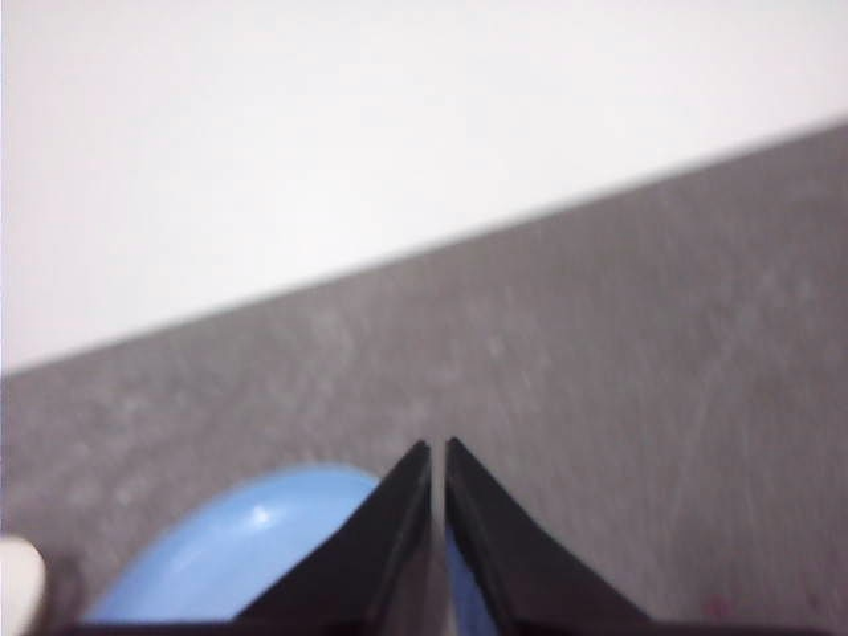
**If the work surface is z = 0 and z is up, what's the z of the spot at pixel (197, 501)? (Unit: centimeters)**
Its height is 0.0 cm.

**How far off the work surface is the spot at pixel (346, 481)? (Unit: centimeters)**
Its height is 2.0 cm.

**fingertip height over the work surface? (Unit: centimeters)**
I'd estimate 17.4 cm.

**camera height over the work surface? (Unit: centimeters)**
The camera is at 25.3 cm.

